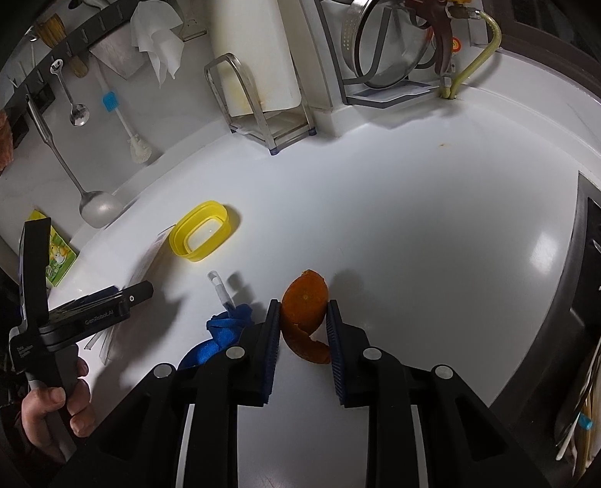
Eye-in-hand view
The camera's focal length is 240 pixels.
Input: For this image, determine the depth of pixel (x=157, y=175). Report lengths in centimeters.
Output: 43.9 cm from the camera.
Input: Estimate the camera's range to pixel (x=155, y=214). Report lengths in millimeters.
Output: Pixel (x=155, y=214) sits about 334 mm away.
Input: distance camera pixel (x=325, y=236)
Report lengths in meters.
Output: Estimated at 0.202 m.
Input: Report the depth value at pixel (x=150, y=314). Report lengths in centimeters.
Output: About 20.1 cm from the camera.
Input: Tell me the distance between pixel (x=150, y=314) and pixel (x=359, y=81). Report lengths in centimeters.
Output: Estimated: 36.6 cm.
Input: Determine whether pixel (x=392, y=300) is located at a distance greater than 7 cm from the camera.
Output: yes
